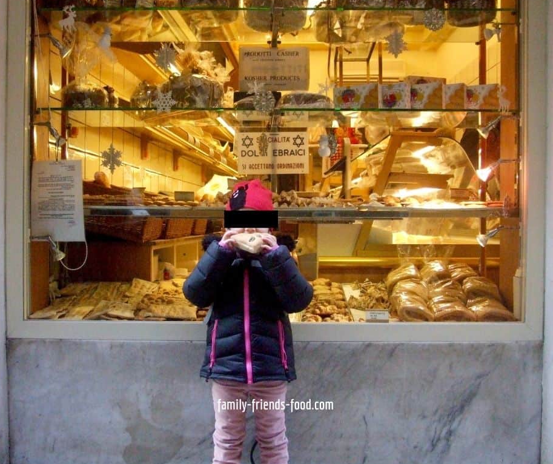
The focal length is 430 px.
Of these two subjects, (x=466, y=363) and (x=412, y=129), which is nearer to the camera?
(x=466, y=363)

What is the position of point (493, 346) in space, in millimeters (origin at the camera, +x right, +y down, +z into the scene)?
(931, 493, 1854)

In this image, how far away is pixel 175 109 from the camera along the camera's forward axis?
2.08 meters

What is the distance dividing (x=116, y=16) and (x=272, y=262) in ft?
5.13

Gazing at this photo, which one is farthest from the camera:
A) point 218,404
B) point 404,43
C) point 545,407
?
point 404,43

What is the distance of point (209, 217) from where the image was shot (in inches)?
80.4

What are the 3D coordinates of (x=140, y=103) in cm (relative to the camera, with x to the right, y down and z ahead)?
(-66, -62, 208)

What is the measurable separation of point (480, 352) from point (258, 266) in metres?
1.08

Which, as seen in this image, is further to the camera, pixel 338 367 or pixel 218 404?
pixel 338 367

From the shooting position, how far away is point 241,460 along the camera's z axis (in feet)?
6.08

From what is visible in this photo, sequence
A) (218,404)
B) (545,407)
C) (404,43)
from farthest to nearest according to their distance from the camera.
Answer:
(404,43)
(545,407)
(218,404)

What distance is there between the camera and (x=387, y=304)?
213 centimetres

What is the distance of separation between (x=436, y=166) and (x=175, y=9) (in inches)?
63.8

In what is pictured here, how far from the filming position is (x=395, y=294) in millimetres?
2130

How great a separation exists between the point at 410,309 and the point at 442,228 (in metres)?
0.66

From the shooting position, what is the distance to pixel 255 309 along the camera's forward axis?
147 cm

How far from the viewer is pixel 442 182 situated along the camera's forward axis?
2.39 m

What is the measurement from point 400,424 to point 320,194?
3.71 ft

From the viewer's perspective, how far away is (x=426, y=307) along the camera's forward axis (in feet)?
6.57

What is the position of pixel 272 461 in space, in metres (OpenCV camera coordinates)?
(-0.01, 0.82, 1.53)

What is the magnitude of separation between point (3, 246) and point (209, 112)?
43.5 inches

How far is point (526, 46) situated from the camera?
186 centimetres

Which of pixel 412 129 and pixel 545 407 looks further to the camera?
pixel 412 129
